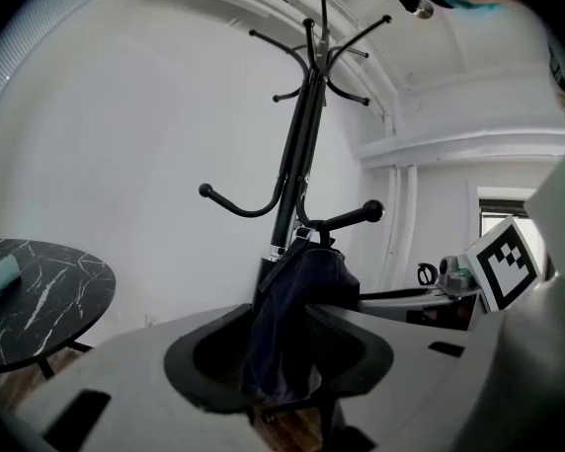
Operator: How far from the camera would you say the spot at (285, 231) is?
Robot: 22.7 cm
Operator: depth from camera for the spot at (289, 231)
Robot: 22.8 cm
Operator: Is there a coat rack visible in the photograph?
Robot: Yes, there is.
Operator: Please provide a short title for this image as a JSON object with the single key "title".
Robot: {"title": "Black Coat Stand Against a White Wall"}
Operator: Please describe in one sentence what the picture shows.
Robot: The picture shows a tall black stand with curved hooks and a dark blue cloth item hanging from it, in a white-walled room with a dark marble-patterned table at the left and a black-and-white patterned marker at the right.
Operator: Depth of the spot at (276, 199) from the viewer?
Robot: 22.9 cm
Operator: How far away from the viewer does the low hook at (350, 218) sit?
Robot: 14.6 cm
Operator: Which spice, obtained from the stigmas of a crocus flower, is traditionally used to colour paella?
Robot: Saffron.
